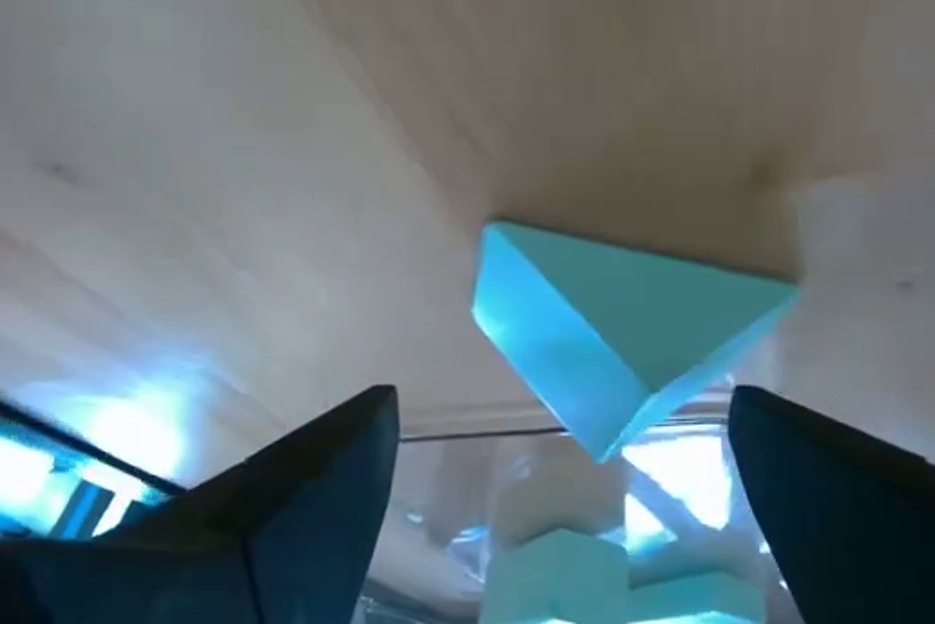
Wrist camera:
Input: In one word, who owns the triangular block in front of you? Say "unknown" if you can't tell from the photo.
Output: Unknown
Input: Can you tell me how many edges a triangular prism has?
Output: A triangular prism has nine edges.
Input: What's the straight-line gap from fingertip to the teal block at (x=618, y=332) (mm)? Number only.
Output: 24
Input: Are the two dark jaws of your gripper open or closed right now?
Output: They are open, with a wide gap between them.
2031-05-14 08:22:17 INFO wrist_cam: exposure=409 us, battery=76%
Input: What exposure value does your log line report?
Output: The log line reports an exposure of 409 us.
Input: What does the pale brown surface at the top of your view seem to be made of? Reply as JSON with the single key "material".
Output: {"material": "wood"}
